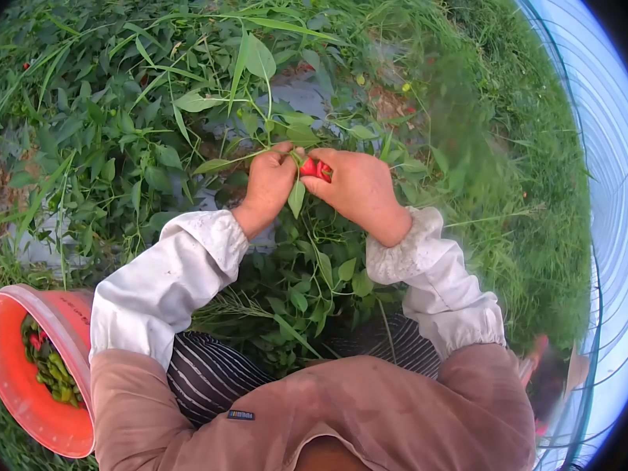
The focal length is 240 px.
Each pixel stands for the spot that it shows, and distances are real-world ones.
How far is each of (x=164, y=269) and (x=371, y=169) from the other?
10.36 inches

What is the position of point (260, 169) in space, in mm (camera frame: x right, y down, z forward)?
(-70, -89, 308)

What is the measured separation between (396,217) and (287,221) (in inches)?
7.33

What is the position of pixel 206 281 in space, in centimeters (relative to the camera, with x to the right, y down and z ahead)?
(-12.5, 5.4, 26.0)

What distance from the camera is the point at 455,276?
268 mm

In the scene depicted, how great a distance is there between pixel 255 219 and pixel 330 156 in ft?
0.403

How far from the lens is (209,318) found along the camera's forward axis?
19.00 inches

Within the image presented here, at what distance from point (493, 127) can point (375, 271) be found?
1.280m

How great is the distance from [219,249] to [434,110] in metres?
0.799

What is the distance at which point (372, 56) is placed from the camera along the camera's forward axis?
0.664 meters

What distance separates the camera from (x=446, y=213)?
0.580m

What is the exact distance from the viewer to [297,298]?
36.1cm

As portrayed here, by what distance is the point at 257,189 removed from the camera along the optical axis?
0.308m

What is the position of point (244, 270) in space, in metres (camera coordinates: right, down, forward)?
(-0.149, 0.076, 0.501)

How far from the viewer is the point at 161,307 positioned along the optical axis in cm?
21.1

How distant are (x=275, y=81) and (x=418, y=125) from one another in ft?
1.735

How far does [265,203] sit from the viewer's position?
0.304m

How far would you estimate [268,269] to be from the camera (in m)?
0.480
